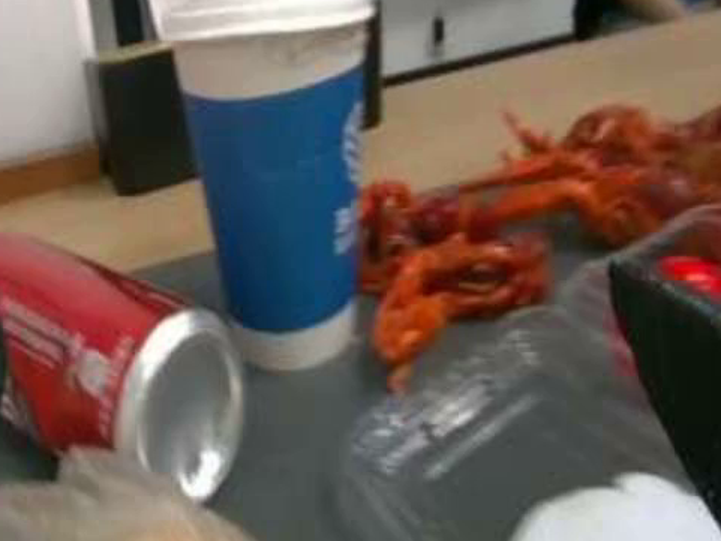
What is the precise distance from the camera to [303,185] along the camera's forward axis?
11.55 inches

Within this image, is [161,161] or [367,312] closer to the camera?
[367,312]

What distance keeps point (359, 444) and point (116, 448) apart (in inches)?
3.74

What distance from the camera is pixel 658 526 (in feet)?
0.798

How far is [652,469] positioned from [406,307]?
113mm

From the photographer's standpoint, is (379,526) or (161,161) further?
(161,161)

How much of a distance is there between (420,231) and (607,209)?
0.092 meters

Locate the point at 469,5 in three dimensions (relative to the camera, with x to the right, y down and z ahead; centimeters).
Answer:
(45.1, -84.5, 322.8)

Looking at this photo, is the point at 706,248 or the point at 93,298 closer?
the point at 93,298

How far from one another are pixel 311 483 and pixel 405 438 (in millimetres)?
37

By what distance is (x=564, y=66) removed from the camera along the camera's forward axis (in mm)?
715

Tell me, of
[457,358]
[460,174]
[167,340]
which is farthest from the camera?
[460,174]

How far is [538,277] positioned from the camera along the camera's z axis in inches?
13.80

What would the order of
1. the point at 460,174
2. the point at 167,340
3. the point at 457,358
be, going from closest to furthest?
the point at 167,340 < the point at 457,358 < the point at 460,174

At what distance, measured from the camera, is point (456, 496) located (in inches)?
10.17

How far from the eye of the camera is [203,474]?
0.264 m

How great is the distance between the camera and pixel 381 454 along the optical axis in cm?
27.5

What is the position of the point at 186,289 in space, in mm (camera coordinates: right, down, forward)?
(-101, 9, 416)

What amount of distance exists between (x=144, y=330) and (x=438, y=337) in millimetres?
141

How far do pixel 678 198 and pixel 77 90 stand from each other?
1.416 feet

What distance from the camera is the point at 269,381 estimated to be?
0.328m

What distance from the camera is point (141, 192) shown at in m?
0.553

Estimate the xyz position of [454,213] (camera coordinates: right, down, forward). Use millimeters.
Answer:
(46, -22, 387)
